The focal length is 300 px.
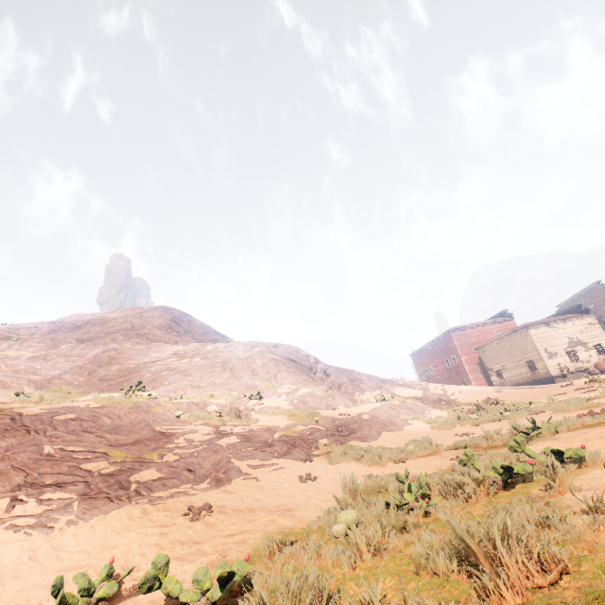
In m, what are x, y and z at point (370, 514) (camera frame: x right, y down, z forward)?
(0.90, 2.83, 4.04)

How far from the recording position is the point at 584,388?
56.8 feet

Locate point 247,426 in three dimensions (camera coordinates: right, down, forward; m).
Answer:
(-2.03, 4.56, 11.09)

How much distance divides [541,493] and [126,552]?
17.4 ft

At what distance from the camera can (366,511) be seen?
3779mm

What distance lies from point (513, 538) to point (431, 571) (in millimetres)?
690

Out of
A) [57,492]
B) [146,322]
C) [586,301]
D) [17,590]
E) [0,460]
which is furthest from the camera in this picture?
[586,301]

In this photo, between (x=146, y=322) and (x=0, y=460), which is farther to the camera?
(x=146, y=322)

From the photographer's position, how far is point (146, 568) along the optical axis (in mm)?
3586

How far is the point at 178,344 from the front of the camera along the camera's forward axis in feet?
102

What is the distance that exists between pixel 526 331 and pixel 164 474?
4386cm

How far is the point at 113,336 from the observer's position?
93.4 feet

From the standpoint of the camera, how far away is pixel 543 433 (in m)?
6.66

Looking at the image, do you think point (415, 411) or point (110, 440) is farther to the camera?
point (415, 411)

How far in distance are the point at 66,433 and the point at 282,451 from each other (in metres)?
5.78

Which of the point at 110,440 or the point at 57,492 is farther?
the point at 110,440

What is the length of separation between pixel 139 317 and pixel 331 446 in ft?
113

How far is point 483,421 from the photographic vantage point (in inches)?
470

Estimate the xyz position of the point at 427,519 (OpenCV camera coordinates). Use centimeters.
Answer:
(148, 256, 357)

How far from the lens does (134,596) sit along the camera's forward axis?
118 inches

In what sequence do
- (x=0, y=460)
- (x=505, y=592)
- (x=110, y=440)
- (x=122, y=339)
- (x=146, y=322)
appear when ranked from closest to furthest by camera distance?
(x=505, y=592) → (x=0, y=460) → (x=110, y=440) → (x=122, y=339) → (x=146, y=322)

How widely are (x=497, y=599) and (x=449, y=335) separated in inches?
2093

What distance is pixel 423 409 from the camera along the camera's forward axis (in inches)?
744
